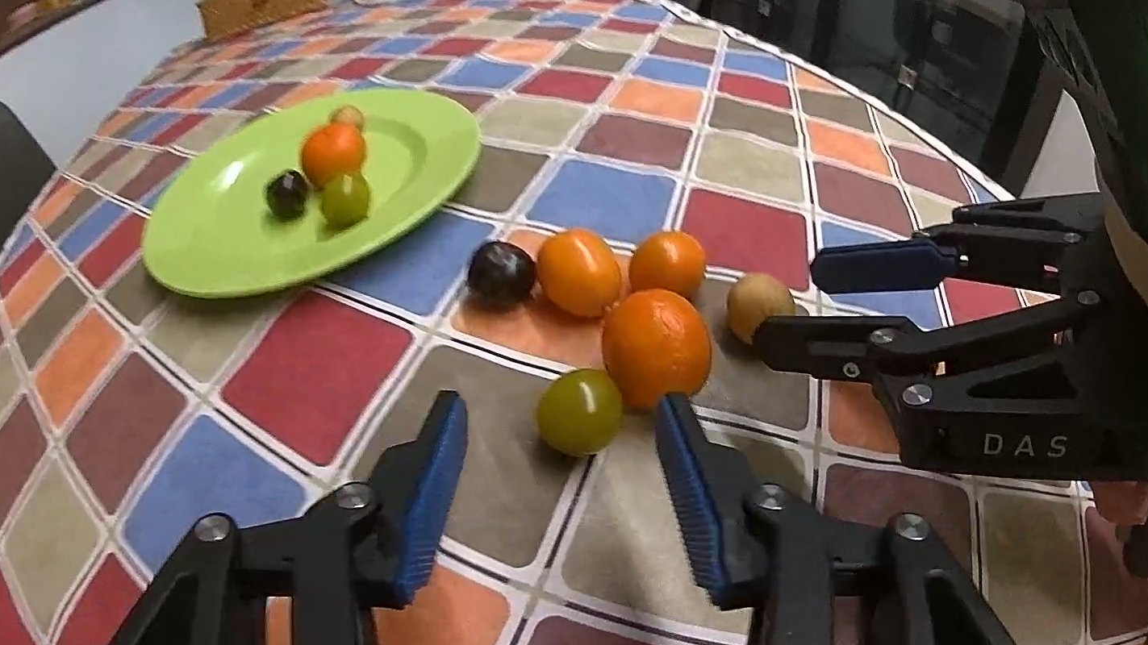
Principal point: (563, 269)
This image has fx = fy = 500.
> Can you work out the 3D position of the dark plum relative to the camera? Please use x right, y down, z forward and give the numbers in meters.
[-0.023, -0.001, 0.192]
